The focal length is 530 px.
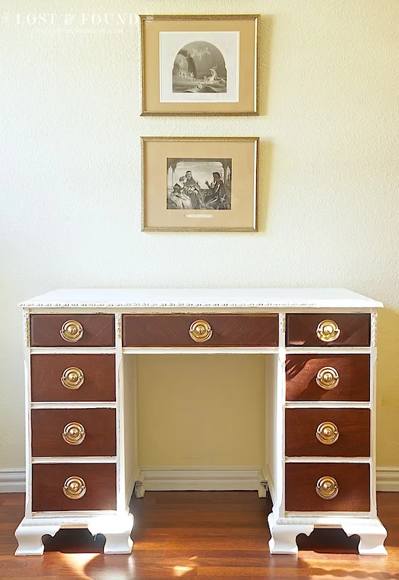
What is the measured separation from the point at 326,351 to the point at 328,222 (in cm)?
79

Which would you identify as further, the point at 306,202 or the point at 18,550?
the point at 306,202

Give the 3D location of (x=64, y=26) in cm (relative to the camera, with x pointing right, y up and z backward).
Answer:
(-64, 126, -254)

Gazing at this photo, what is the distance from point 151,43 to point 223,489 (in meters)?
2.20

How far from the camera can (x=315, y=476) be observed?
2.10m

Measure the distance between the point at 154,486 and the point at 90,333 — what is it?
101 centimetres

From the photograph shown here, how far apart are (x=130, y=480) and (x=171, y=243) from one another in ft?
3.67

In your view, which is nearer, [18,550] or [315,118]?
[18,550]

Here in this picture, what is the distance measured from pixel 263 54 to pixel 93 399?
1779 mm

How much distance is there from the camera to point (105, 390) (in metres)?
2.11

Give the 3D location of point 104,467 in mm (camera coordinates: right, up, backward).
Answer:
(-378, -703, -2107)

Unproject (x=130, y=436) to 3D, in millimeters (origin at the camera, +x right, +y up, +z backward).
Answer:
(-312, -662, -2398)

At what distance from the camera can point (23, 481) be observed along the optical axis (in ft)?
8.75

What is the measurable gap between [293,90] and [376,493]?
2.02m

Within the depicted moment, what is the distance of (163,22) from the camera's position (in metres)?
2.52

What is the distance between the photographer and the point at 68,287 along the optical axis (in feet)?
8.65

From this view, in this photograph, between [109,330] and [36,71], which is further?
[36,71]

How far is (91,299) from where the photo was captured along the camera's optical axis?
2.11 m

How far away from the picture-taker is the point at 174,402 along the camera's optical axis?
2680mm

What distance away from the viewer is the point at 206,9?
2541 millimetres

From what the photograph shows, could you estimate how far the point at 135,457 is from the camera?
8.49 feet
